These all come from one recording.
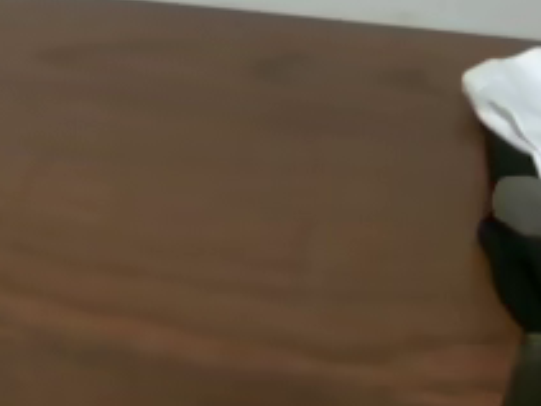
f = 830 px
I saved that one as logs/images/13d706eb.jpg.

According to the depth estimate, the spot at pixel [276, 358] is 34.0 centimeters from the camera.
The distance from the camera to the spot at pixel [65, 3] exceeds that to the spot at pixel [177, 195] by 16.3 centimeters.
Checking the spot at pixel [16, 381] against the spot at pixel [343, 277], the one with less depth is the spot at pixel [16, 381].
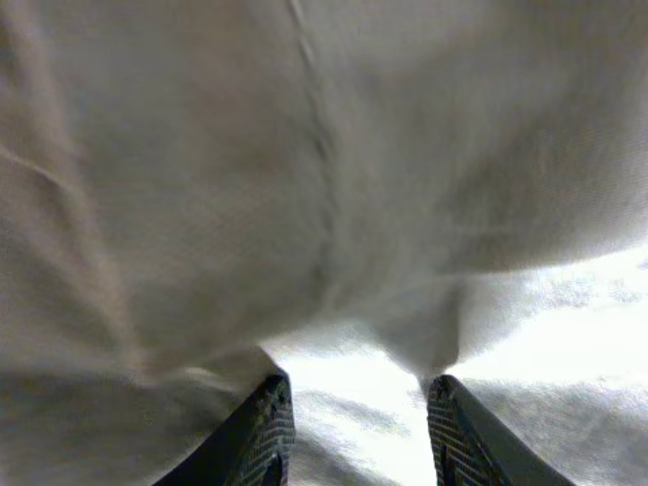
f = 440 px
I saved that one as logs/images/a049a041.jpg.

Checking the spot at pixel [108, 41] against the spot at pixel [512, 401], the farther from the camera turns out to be the spot at pixel [512, 401].
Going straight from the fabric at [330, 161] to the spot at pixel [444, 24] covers 2.9 centimeters.
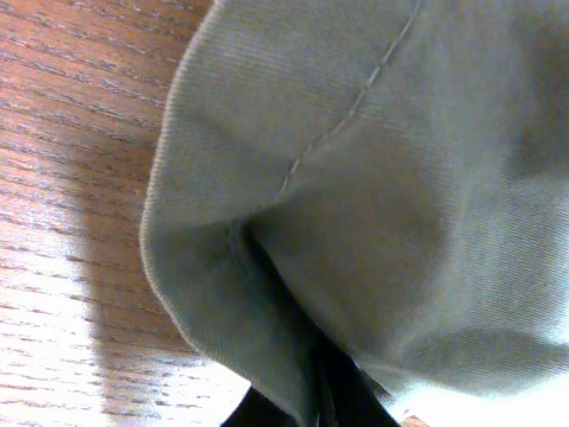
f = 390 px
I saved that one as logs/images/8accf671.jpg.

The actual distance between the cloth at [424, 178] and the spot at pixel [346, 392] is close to 5.6 centimeters.
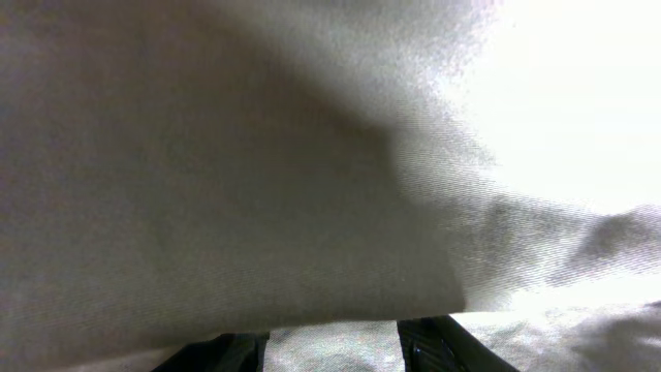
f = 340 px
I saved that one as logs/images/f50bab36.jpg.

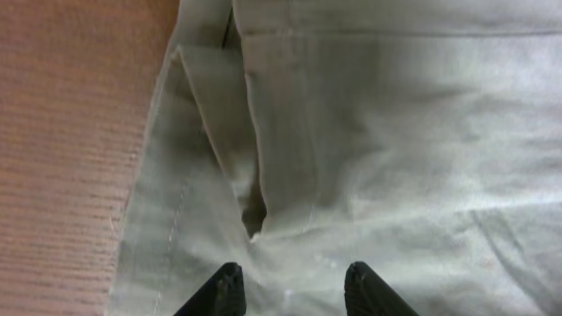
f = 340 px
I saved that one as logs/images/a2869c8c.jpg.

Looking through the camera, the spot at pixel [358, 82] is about 13.3 centimeters away.
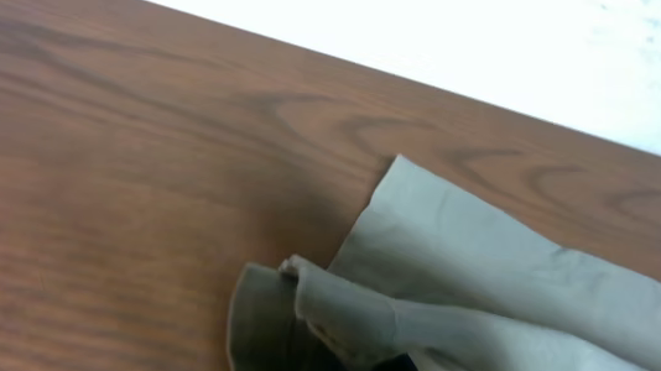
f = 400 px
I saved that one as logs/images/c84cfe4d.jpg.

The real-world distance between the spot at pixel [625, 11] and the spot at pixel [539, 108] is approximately 12.6 centimeters.
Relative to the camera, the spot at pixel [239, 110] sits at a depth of 36.5 centimeters.
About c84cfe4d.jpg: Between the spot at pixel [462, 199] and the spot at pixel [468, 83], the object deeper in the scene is the spot at pixel [468, 83].
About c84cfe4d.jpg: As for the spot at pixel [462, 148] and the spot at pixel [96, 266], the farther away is the spot at pixel [462, 148].
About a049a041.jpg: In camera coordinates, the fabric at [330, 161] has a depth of 7.7 centimeters.
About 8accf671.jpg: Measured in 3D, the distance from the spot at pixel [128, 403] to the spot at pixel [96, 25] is 8.3 centimeters.
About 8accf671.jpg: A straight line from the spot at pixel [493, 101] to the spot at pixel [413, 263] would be 4.6 centimeters long.
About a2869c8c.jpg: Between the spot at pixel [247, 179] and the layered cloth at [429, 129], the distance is 7.8 centimeters.
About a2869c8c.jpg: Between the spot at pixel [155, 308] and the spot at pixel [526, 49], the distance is 19.2 centimeters.
